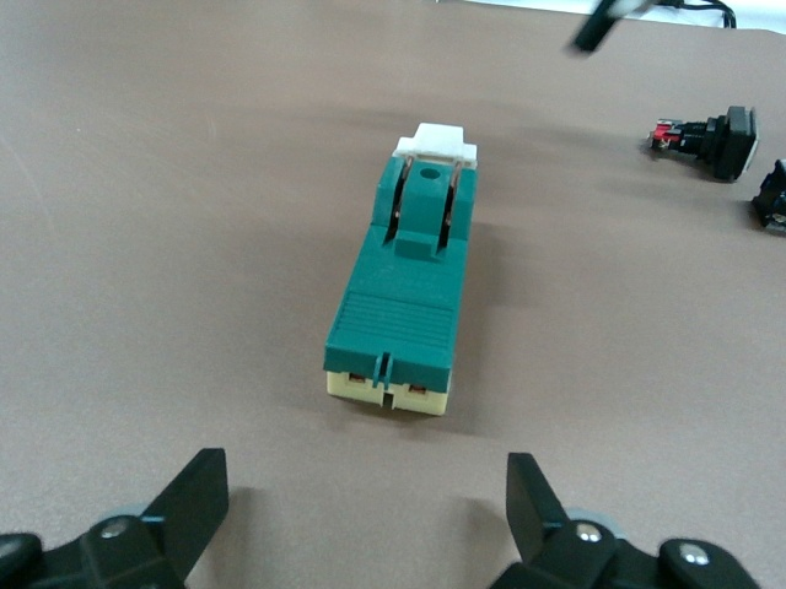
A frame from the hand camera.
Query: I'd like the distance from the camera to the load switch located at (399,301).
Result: 6.9 inches.
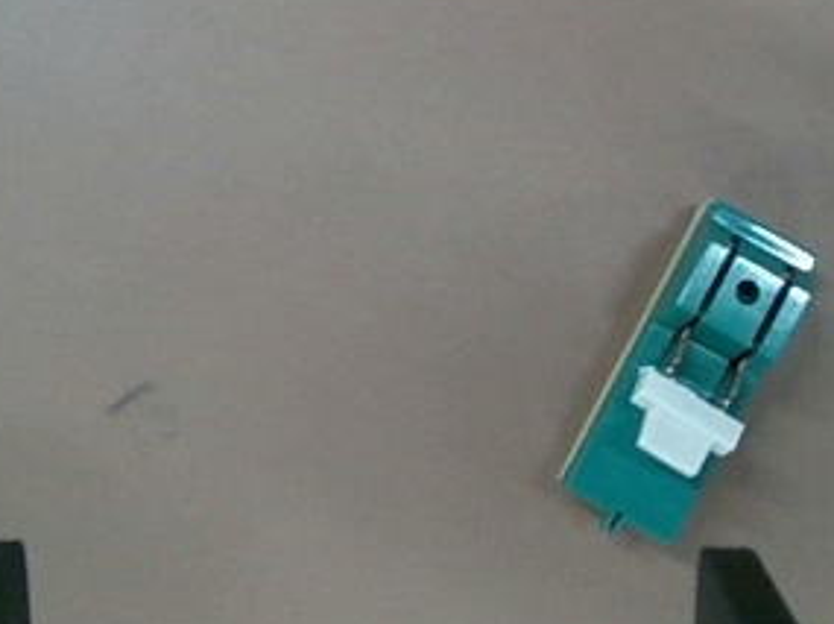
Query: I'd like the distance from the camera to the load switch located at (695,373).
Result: 15.9 inches.
